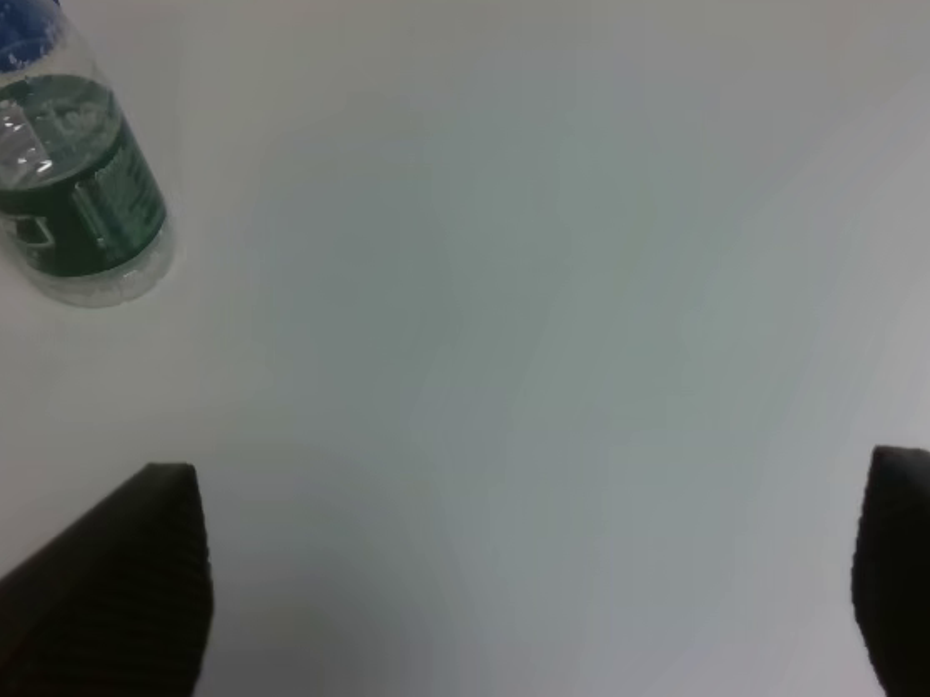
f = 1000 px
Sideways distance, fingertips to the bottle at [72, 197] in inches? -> 6.1 inches left.
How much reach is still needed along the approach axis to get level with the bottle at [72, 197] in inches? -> 9.6 inches.
